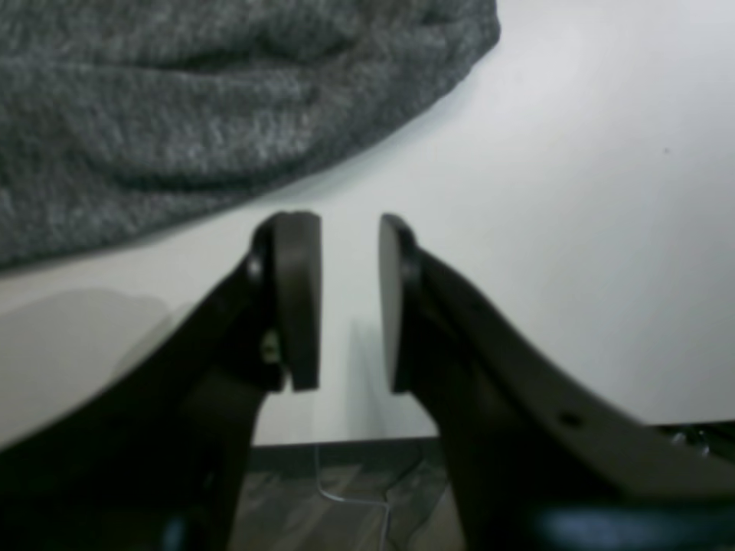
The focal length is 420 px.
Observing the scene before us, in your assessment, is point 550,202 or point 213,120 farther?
point 550,202

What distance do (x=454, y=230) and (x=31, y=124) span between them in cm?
15.6

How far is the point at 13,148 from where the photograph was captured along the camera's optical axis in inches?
4.59

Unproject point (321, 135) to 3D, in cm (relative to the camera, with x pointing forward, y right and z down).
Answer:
(14.3, -1.6, -4.8)

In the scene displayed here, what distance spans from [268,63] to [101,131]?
0.060 metres

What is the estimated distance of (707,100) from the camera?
0.247 m

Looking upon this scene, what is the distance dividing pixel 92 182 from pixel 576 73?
21.4cm

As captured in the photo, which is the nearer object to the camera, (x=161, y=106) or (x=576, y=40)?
(x=161, y=106)

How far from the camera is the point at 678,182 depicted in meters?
0.246

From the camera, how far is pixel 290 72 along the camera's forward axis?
14.9cm

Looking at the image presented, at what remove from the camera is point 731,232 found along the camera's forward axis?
0.273 metres

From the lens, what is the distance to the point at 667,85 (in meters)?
0.232

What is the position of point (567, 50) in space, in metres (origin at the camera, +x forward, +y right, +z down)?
(0.201, 0.094, -0.106)

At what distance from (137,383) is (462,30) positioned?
15.0 centimetres

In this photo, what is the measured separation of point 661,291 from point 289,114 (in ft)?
0.775

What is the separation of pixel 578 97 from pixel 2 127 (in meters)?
0.230

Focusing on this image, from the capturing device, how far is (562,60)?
7.91 inches

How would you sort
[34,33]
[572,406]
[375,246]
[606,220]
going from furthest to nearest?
[606,220], [375,246], [34,33], [572,406]

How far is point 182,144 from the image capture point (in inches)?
5.22

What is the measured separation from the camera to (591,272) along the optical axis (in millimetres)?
228

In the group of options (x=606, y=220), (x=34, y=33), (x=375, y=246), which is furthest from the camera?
(x=606, y=220)

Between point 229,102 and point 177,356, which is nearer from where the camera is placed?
point 177,356

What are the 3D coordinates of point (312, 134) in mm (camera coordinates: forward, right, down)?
(142, -19, -48)
